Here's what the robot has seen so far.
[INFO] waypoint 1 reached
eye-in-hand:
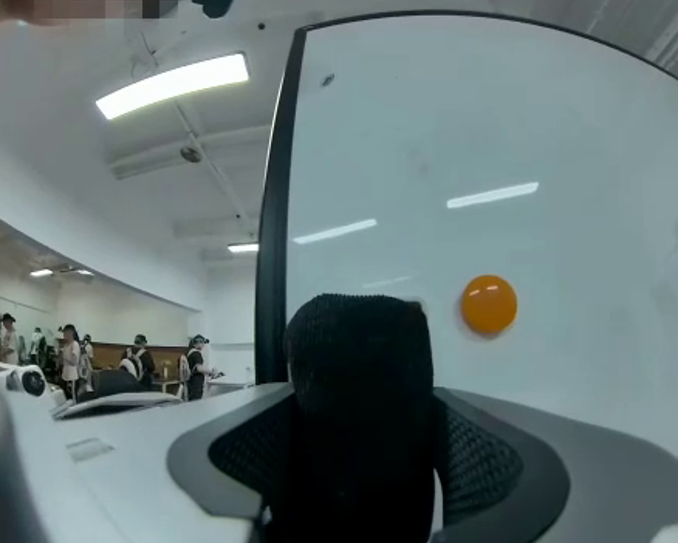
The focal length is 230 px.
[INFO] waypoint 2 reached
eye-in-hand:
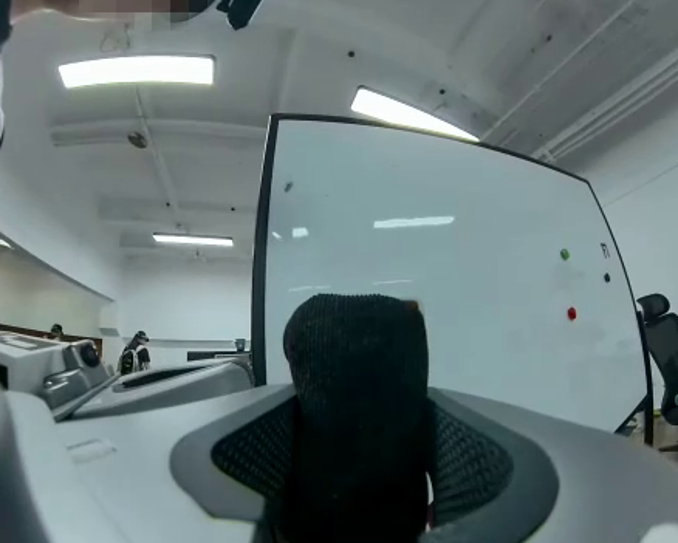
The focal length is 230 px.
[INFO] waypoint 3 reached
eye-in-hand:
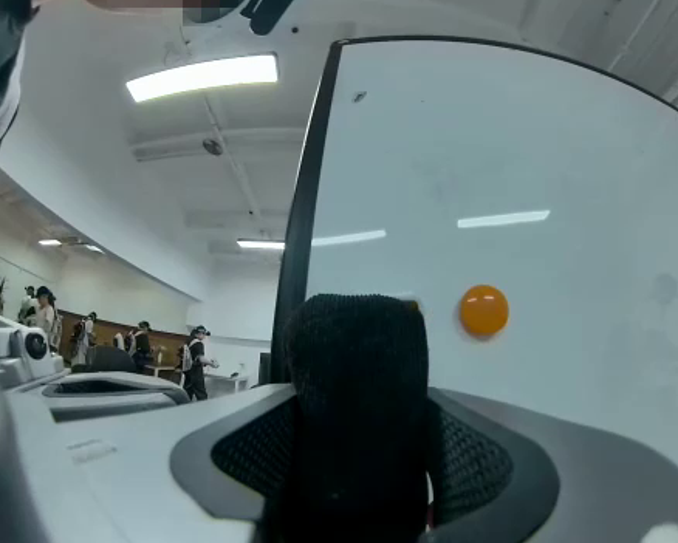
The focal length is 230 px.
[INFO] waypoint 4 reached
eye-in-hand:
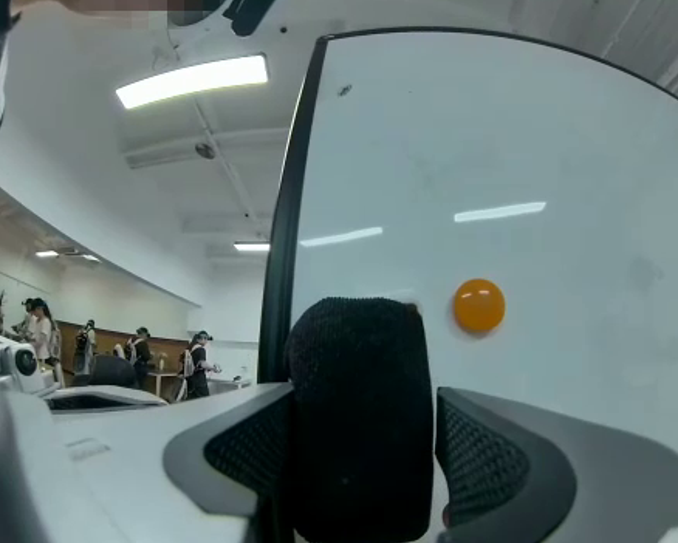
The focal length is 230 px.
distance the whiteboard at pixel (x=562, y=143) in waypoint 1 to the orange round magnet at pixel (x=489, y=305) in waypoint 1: 0.17 m.
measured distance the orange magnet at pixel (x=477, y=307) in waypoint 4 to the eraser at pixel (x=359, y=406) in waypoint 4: 0.08 m.
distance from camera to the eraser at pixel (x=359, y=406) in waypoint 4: 0.09 m.
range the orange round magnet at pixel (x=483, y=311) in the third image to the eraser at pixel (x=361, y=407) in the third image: 0.09 m.
